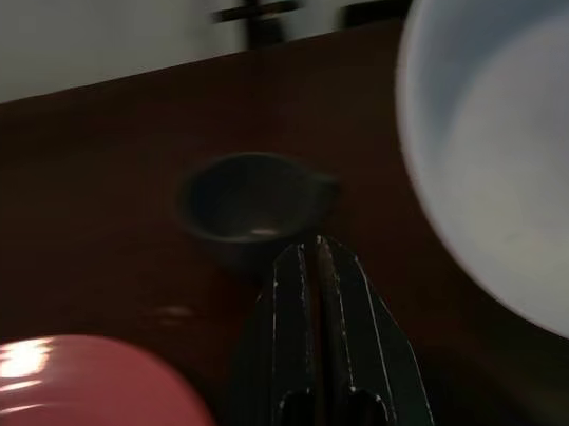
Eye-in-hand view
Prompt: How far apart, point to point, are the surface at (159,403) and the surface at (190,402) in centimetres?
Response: Approx. 1.7 cm

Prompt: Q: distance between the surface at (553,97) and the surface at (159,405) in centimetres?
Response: Approx. 22.7 cm

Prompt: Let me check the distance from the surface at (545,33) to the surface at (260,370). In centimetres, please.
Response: Approx. 14.0 cm

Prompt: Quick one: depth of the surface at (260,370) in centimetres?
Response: Approx. 6.9 cm

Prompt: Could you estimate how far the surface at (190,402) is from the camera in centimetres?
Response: Approx. 22.9 cm

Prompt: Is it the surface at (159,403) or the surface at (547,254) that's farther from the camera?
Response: The surface at (159,403)

